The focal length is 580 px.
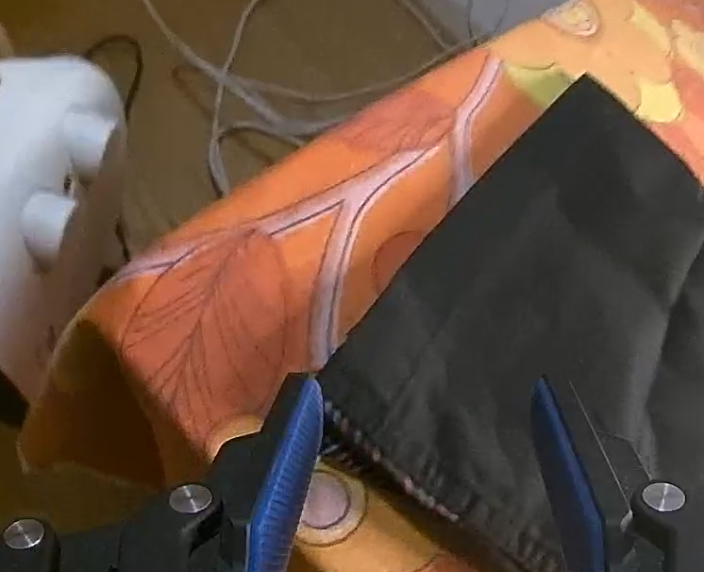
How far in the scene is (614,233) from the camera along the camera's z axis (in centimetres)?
19.6

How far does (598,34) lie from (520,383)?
0.687 ft

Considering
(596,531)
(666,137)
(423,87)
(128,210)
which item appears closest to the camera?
(596,531)

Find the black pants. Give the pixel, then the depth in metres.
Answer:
(637, 329), 0.183 metres

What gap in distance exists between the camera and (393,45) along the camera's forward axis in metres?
0.69

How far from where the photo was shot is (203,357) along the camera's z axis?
146 millimetres

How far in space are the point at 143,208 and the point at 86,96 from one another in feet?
0.71

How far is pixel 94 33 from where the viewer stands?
0.55 m

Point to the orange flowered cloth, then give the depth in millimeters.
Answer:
[266, 260], 162 millimeters

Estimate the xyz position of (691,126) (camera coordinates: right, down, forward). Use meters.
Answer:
(0.178, -0.083, 0.262)

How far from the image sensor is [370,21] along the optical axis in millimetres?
690

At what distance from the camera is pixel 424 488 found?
13.7 centimetres

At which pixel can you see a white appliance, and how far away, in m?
(2, 215), 0.249 m

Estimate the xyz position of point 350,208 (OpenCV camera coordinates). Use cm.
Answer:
(-0.1, -2.4, 17.8)

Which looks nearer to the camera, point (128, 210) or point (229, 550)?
point (229, 550)

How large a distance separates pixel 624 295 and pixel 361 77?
53.1cm

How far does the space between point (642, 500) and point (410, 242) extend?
0.393 feet

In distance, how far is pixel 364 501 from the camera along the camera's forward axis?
0.469 ft

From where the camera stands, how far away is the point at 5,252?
250 mm

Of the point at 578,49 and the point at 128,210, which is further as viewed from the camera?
the point at 128,210
